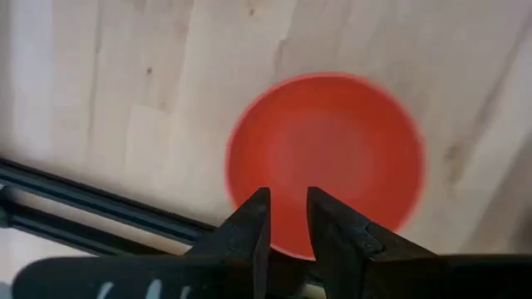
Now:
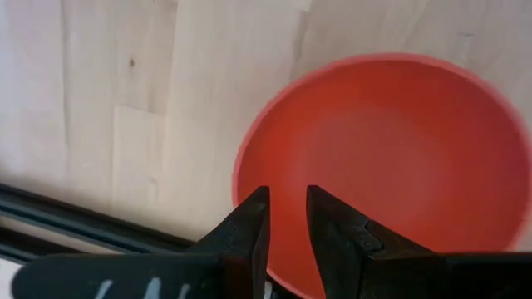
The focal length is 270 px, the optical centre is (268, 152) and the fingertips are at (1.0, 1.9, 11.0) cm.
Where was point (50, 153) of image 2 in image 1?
[73, 142]
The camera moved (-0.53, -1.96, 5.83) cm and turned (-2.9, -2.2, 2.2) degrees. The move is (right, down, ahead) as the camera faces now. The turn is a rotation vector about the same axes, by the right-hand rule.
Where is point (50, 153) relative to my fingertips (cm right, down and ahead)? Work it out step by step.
Match in image 1: (73, 142)
Lens distortion: small
With the camera's turn undone = (73, 142) rotated by (2.9, 2.2, -2.2) degrees = (87, 136)
Disparity in x = 87 - 50 = 37 px
Pixels from centre = 87 - 268 = -181 px
Depth = (focal length * move right - pixels from centre * move ahead) / disparity = (270 * (-0.53) - (-181) * 5.83) / 37 = (-143.1 - (-1055.23)) / 37 = 912.13 / 37 = 24.7 cm
Right of the camera ~ -20.2 cm
Down from the camera ~ 0.1 cm
From the fingertips = (right, down, depth) - fingertips = (-20.2, 0.1, 24.7) - (1.0, 1.9, 11.0) = (-21.2, -1.8, 13.7) cm
Between the fingers? no
